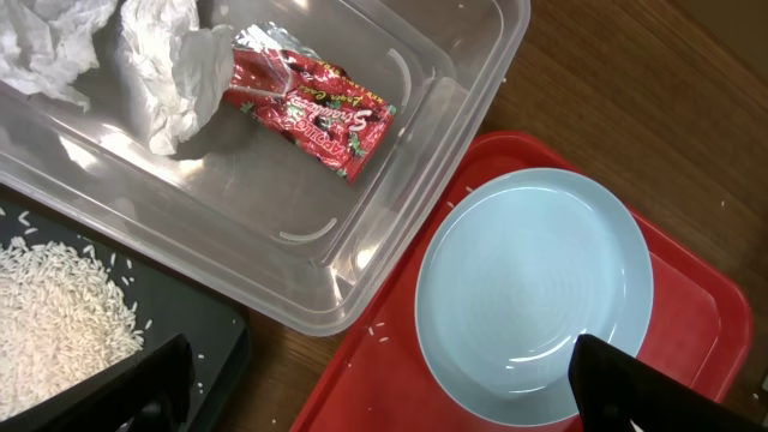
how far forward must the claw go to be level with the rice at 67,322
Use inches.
About 4.5 in.
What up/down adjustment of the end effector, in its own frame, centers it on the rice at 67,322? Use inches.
Down 3.6 in.
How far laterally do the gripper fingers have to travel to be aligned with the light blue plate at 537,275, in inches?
Right 4.5 in.
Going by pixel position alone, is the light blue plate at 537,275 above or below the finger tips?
Above.
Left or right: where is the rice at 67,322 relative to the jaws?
Left.
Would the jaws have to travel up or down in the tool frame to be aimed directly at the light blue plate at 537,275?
Down.
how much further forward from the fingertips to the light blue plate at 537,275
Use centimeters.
About 17.4 cm.
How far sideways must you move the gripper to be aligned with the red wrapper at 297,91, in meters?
Left 0.052 m.
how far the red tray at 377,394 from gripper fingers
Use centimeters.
About 20.4 cm.
